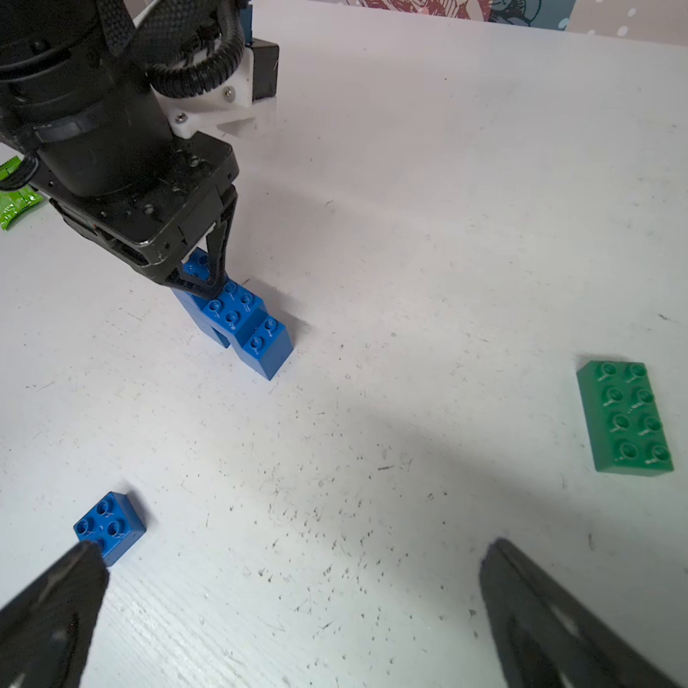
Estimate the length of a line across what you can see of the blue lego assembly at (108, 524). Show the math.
Real size ≈ 3.4 cm
Edge pixels: (93, 508), (130, 546)
Size in pixels = √((130 - 93)² + (546 - 508)²) = 53 px
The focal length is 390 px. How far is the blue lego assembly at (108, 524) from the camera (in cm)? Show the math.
Depth = focal length × real size / size in pixels = 390 × 3.4 / 53 = 25.0 cm
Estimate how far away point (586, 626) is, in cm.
6.7
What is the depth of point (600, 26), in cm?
43.5
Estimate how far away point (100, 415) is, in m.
0.32
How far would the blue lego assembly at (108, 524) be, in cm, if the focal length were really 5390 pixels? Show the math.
Depth = focal length × real size / size in pixels = 5390 × 3.4 / 53 = 345.8 cm
